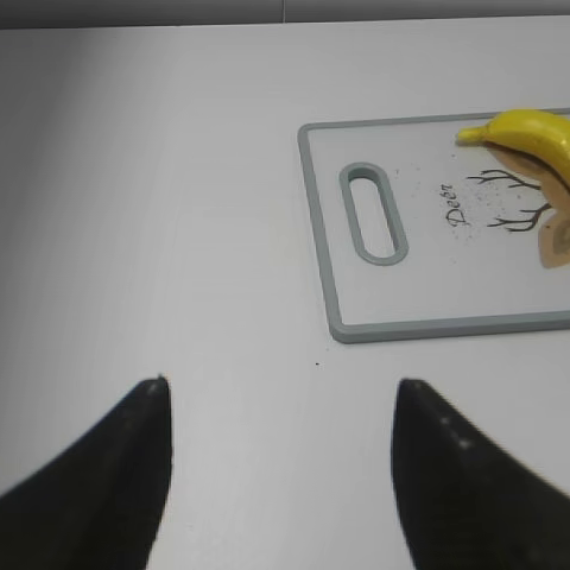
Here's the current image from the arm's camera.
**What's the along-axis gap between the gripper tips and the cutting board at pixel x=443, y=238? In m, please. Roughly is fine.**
0.32

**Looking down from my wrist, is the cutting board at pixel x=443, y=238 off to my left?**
No.

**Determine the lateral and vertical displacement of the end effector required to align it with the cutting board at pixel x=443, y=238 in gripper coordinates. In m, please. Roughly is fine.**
right 0.13 and down 0.06

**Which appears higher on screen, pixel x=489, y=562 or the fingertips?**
The fingertips.

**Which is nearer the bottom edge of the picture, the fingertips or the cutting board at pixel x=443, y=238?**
The fingertips.

